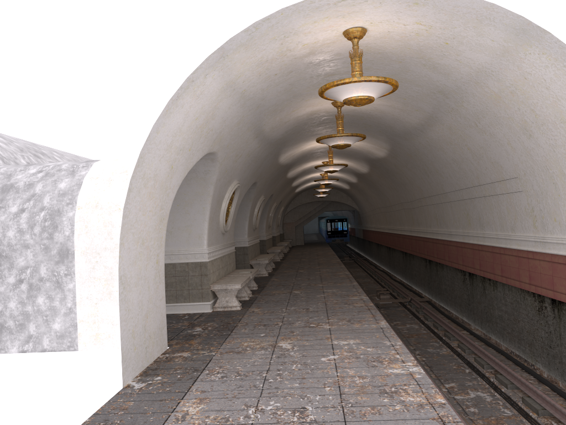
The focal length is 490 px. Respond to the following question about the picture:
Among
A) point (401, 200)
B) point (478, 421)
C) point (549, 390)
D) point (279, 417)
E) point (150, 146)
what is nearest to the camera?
point (279, 417)

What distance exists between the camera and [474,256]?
10826 mm

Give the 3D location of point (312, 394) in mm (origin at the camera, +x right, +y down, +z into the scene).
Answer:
(278, 1714, 4614)

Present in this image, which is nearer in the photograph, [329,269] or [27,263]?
[27,263]

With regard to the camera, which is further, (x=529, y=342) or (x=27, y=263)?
(x=529, y=342)

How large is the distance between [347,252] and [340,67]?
33372mm

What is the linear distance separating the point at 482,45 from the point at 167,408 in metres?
5.30

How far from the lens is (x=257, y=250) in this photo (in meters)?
17.9

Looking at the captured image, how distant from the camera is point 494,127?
7673 millimetres

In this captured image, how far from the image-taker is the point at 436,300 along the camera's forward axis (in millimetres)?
14869

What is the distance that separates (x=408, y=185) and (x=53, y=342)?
38.5 feet

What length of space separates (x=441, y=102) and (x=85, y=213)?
5.95 metres

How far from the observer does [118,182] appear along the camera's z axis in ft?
23.5

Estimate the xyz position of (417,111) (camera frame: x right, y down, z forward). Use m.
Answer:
(2.58, -1.93, 9.40)

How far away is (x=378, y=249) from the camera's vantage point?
90.2ft

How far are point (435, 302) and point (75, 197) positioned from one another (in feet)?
36.5

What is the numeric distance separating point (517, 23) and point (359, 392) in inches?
160

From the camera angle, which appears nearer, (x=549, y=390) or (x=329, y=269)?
(x=549, y=390)

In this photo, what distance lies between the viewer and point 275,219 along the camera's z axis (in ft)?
89.9

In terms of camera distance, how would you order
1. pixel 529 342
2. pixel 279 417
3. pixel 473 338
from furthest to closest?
pixel 473 338 > pixel 529 342 > pixel 279 417

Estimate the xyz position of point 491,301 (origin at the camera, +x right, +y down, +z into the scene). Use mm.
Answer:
(4343, 1851, 10229)

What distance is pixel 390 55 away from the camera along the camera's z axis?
707 cm

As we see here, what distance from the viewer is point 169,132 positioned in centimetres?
570
